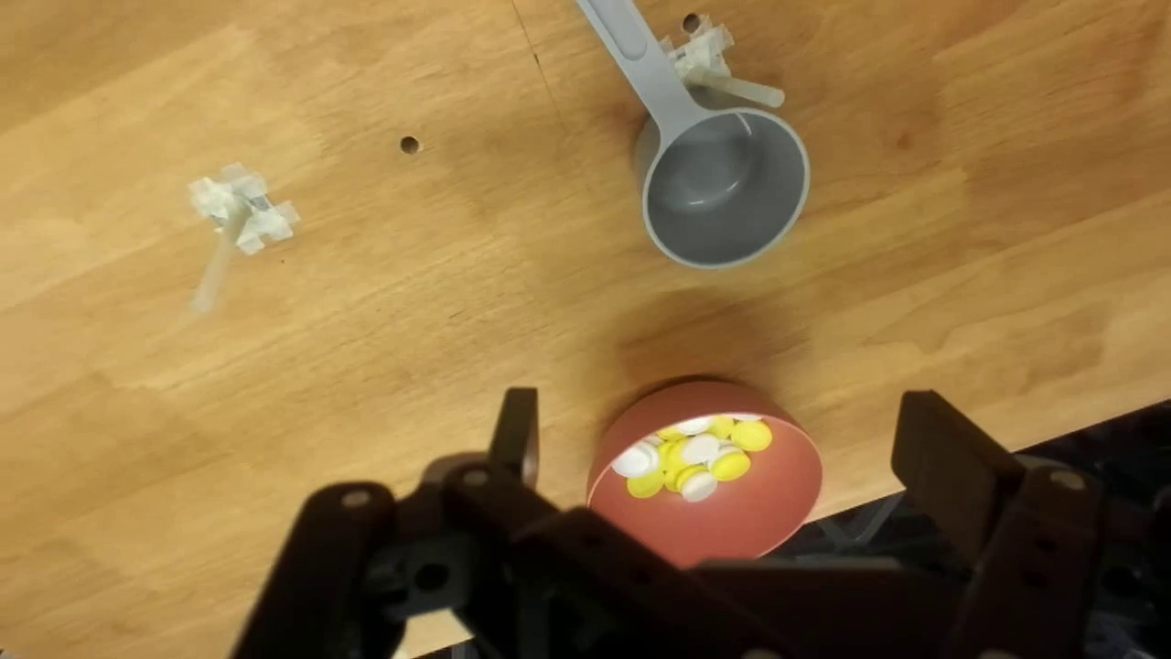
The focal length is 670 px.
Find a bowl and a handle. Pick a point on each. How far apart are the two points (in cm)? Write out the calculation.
Bowl: at (734, 524), depth ≈ 53.2 cm
Handle: at (664, 83), depth ≈ 30.0 cm
Offset in the image plane ≈ 27.6 cm
Depth offset = 53.2 − 30.0 = 23.2 cm
Total distance = √(offset in the image plane² + depth offset²) = √(27.6² + 23.2²) = 36.1 cm
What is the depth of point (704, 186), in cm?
39.4
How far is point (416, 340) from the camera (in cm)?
43.6
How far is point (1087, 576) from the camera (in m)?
0.09
